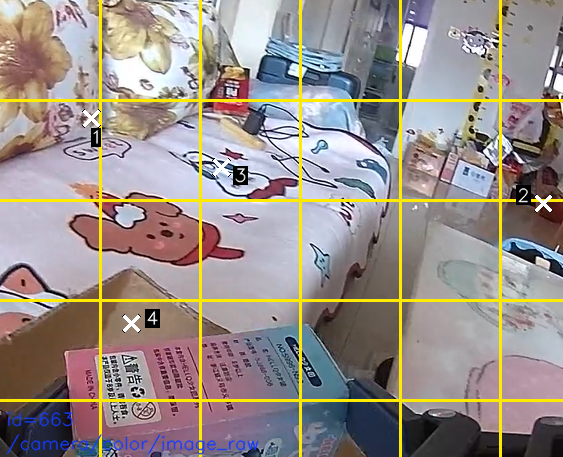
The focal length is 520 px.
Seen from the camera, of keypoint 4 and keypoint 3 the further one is keypoint 3.
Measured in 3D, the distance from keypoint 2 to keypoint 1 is 357.6 cm.
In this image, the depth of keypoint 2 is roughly 361.6 cm.
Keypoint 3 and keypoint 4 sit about 87.4 cm from each other.
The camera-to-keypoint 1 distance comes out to 94.5 cm.
